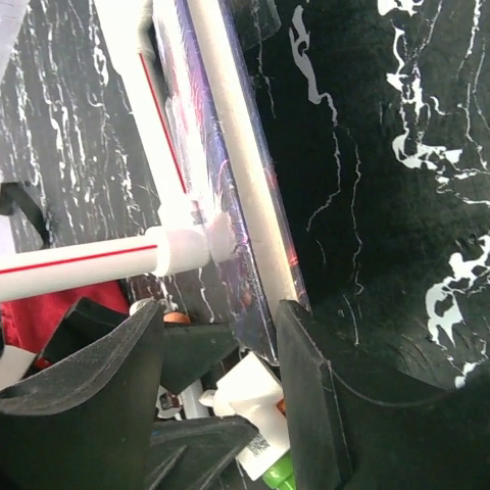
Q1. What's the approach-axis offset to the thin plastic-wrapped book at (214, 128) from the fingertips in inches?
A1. 2.1 in

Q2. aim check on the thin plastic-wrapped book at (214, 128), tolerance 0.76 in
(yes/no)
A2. No

